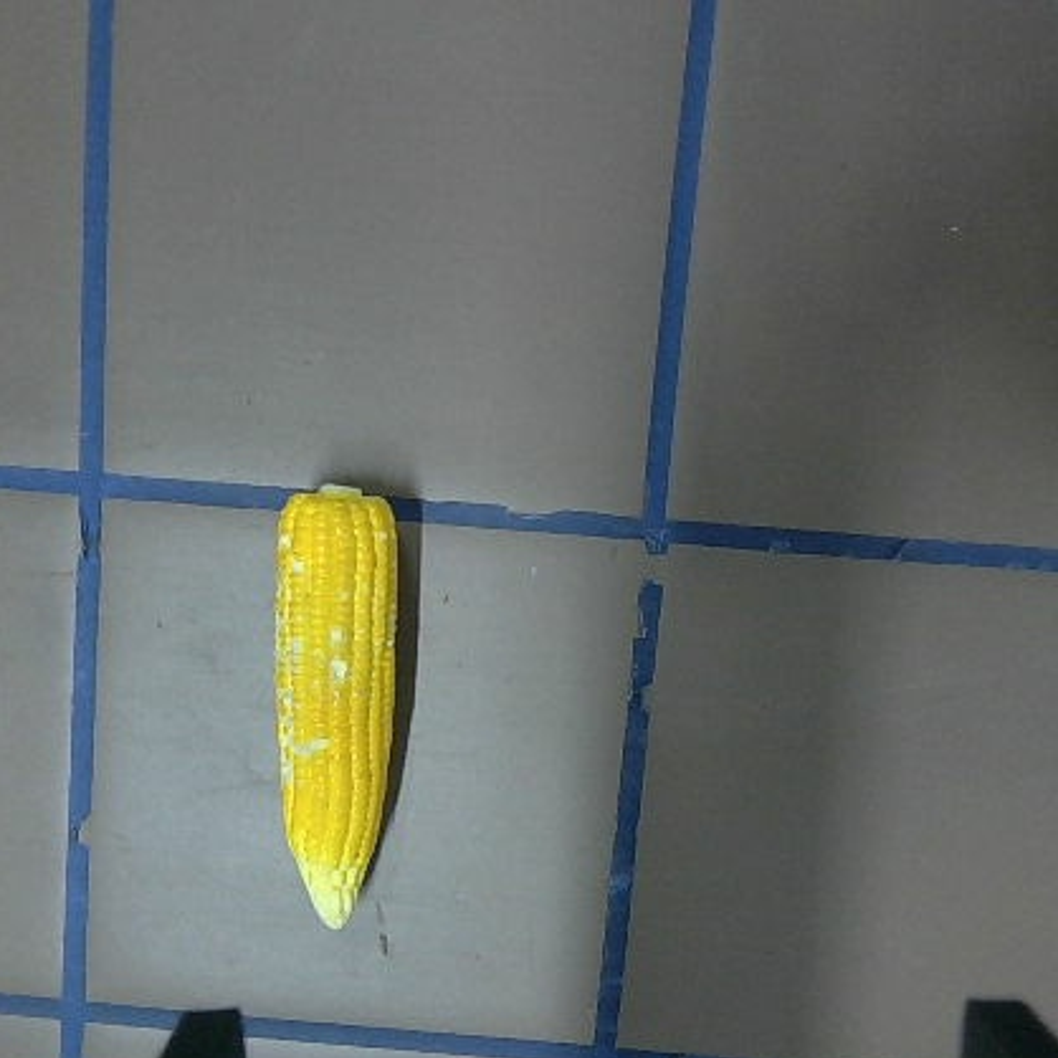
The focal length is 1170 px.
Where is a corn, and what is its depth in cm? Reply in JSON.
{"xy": [340, 697], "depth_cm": 47.8}
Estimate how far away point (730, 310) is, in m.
0.476
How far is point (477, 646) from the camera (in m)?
0.501
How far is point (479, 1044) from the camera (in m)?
0.528
